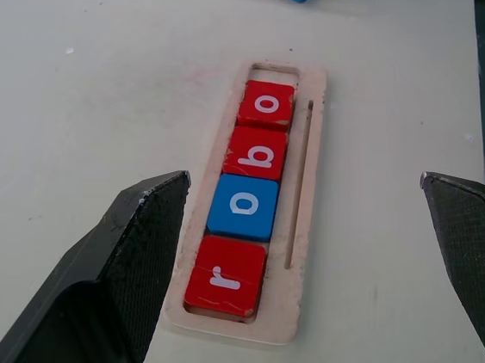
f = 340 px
Could a parallel gripper set to 10 mm close around the red tile seen at (225, 283)?
No
Report the depth value at the red tile seen at (225, 283). (Unit: mm)
147 mm
